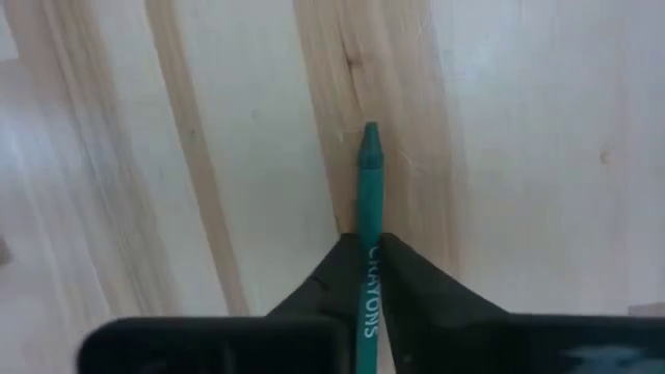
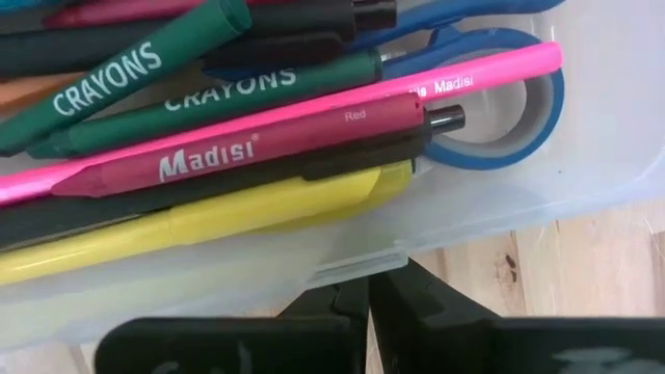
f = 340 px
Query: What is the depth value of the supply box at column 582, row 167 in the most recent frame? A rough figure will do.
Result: 11 centimeters
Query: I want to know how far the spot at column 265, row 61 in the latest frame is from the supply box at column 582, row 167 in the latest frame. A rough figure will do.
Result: 11 centimeters
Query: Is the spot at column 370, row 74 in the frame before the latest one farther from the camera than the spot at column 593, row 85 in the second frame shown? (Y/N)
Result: N
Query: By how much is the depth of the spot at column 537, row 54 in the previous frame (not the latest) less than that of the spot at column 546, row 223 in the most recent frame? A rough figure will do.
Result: 2 centimeters
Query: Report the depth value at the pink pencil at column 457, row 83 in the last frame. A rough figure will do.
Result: 8 centimeters
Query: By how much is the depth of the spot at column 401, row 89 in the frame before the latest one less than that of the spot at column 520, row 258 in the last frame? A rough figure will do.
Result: 2 centimeters
